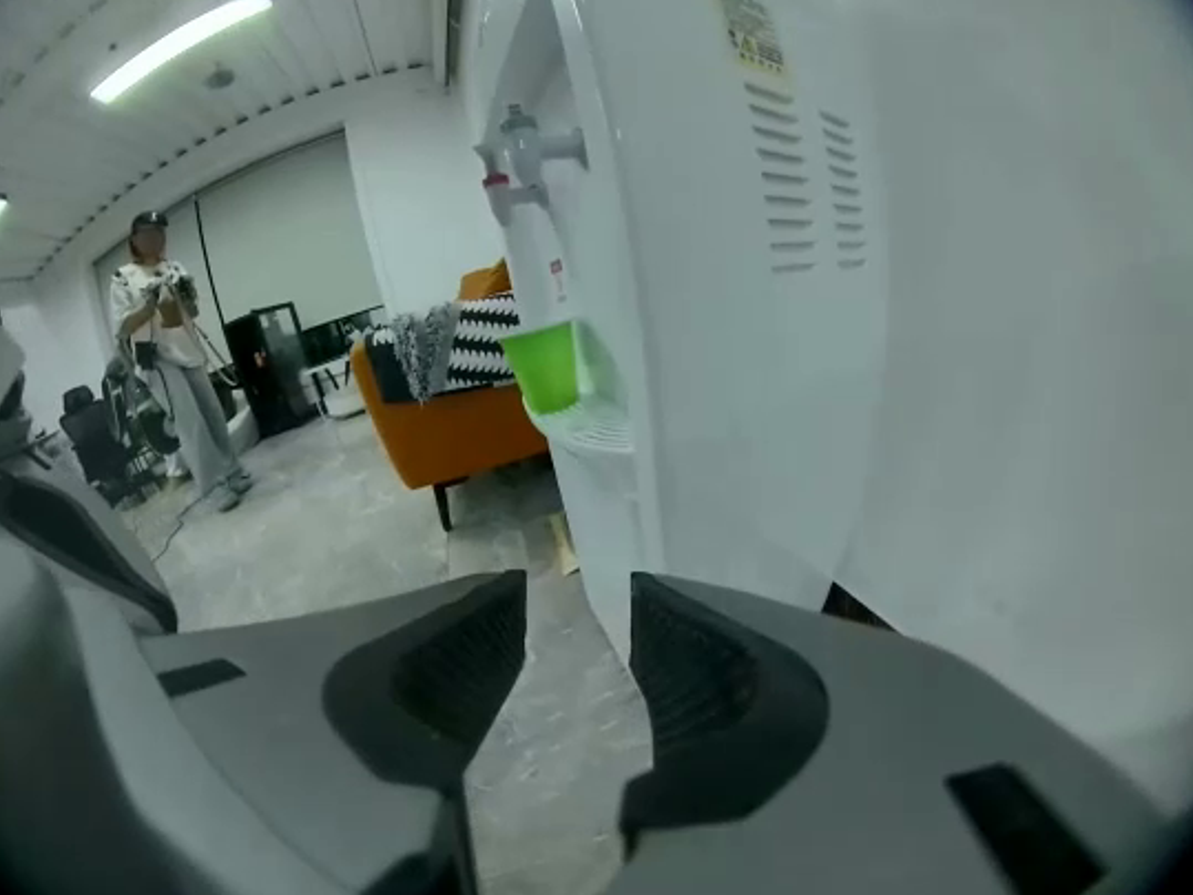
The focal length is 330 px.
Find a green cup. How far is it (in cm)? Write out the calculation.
Pixel: (543, 355)
Edge pixels: (535, 331), (553, 411)
Apparent size = sqrt((553 - 535)^2 + (411 - 331)^2) = 82 px
True size ≈ 7.2 cm
Distance from the camera = focal length * true size / apparent size = 330 * 7.2 / 82 = 29.0 cm
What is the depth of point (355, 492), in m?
1.172
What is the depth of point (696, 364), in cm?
17.0
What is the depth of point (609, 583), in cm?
38.0
